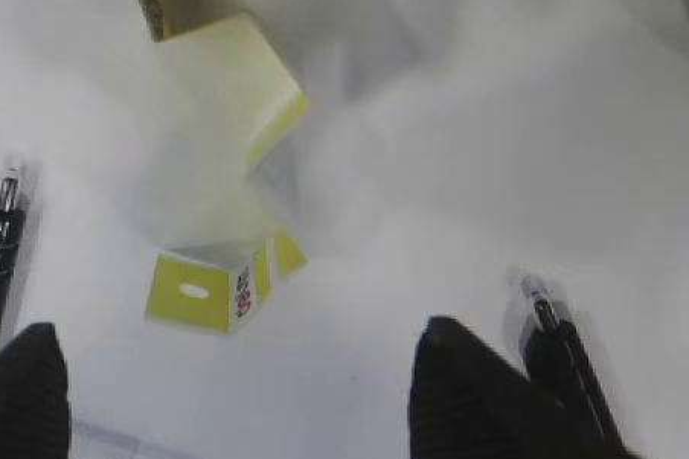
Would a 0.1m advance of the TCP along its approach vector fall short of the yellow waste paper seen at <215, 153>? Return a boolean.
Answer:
false
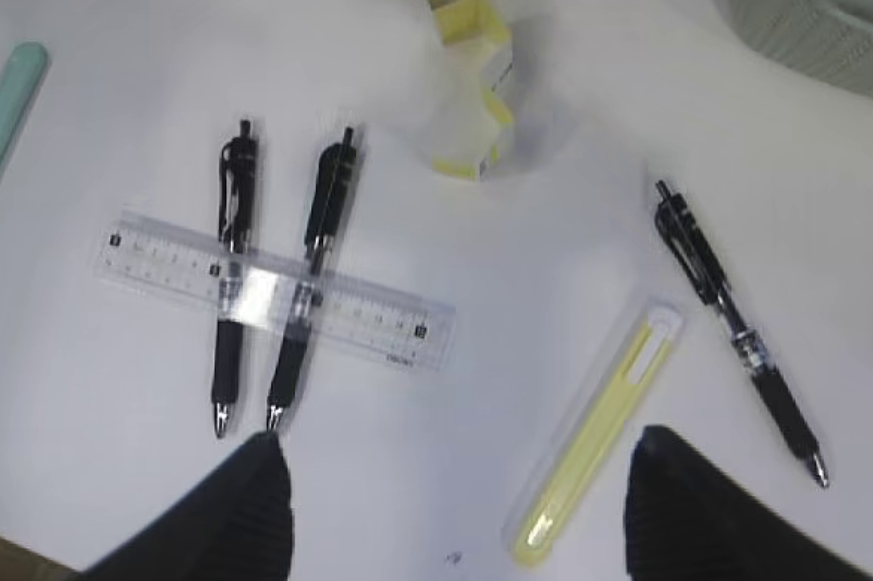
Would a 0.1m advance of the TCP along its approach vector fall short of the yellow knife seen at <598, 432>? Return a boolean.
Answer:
true
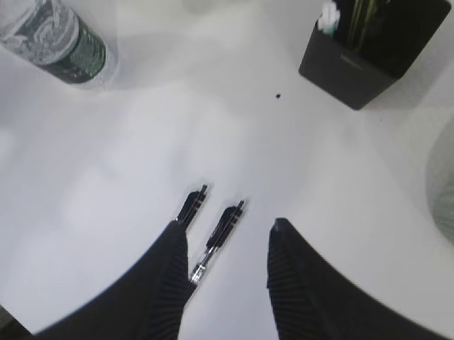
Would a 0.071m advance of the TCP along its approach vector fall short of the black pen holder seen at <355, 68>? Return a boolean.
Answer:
true
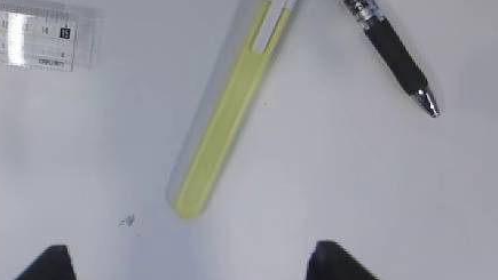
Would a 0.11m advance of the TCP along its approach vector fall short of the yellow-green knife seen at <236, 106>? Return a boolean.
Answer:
true
